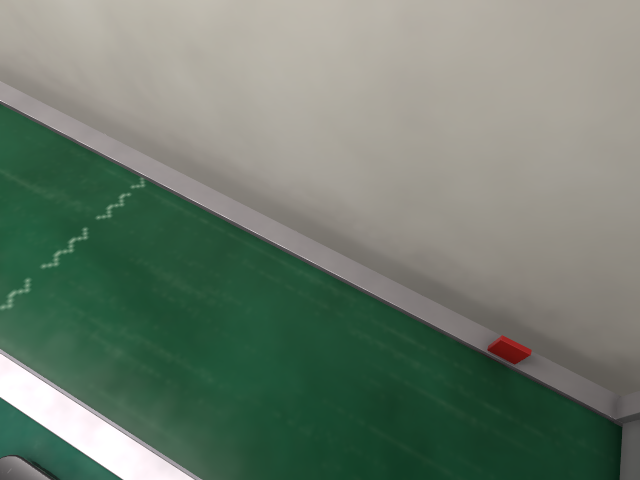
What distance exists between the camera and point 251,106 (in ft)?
1.993

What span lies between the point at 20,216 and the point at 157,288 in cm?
23.1

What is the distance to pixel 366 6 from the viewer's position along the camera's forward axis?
16.86 inches

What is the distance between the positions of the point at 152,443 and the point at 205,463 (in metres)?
0.062

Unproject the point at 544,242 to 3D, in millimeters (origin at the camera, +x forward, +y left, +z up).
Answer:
(536, -290, -3)

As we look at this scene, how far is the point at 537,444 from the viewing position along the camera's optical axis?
506 millimetres

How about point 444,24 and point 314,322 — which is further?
point 314,322

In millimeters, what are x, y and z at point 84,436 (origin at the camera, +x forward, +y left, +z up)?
(444, 251, -210)

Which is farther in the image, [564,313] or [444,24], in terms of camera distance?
[564,313]

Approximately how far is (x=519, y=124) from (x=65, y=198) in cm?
61.7

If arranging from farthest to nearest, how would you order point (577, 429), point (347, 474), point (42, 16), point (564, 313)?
1. point (42, 16)
2. point (564, 313)
3. point (577, 429)
4. point (347, 474)

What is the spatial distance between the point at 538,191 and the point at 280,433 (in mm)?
410

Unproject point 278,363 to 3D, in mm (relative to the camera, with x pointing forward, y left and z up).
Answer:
(520, 52, -154)

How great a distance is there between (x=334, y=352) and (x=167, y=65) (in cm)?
48.8

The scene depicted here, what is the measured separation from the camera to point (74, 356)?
1.615 ft

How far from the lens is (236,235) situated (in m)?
0.618

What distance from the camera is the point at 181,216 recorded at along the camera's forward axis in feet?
2.049

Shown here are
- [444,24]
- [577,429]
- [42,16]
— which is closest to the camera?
[444,24]

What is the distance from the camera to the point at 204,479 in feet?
1.444

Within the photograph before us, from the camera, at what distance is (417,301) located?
0.591 meters

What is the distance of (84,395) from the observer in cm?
47.0

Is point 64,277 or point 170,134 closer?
point 64,277

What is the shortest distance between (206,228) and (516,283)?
46.6 cm
